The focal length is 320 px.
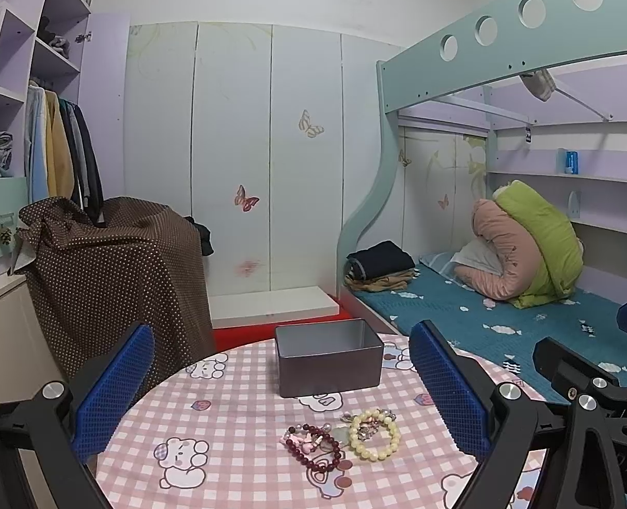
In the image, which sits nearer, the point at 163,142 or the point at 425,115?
the point at 163,142

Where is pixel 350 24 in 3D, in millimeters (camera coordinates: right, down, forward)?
(255, -1365, 1544)

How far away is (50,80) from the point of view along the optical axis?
1.004 metres

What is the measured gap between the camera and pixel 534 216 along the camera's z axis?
4.359ft

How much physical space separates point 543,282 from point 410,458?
4.496 ft

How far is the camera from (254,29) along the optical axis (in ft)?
4.565

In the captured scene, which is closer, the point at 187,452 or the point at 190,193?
the point at 187,452

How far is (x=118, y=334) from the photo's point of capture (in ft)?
2.619

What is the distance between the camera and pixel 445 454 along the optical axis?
0.289 meters

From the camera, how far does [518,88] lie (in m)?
1.591

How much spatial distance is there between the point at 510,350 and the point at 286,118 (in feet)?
4.860

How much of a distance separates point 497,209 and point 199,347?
1535mm

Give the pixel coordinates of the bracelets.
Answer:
(336, 458)

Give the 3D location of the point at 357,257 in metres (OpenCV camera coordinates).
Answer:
(0.229, 0.016, 1.653)

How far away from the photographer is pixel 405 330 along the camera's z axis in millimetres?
1197

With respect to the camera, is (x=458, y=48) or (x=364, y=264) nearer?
(x=458, y=48)

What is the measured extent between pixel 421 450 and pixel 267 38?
5.955 feet

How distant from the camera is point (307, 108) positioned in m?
1.577

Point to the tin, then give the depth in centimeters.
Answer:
[328, 358], 40.4 centimeters
